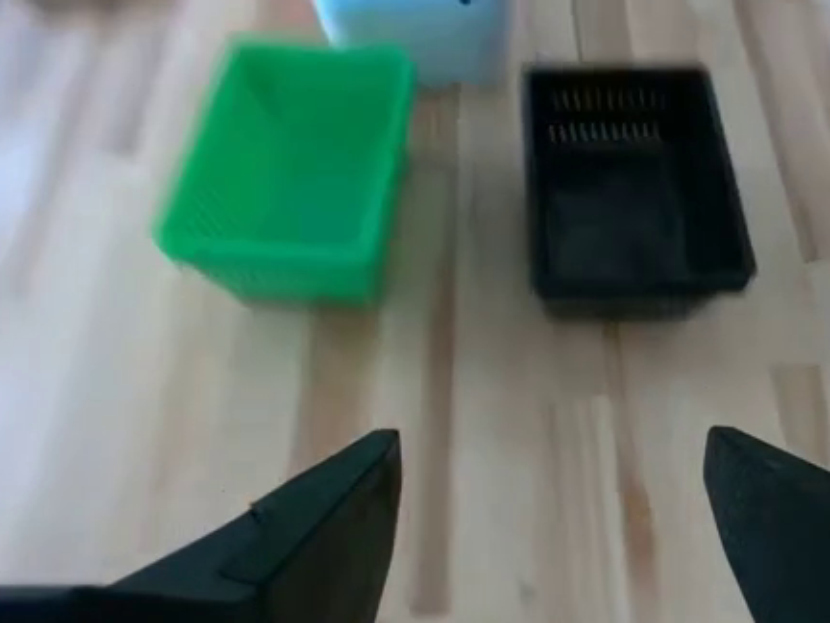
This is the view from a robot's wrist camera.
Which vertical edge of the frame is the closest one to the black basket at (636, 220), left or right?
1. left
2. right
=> 2. right
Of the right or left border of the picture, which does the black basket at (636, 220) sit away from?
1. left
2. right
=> 1. left
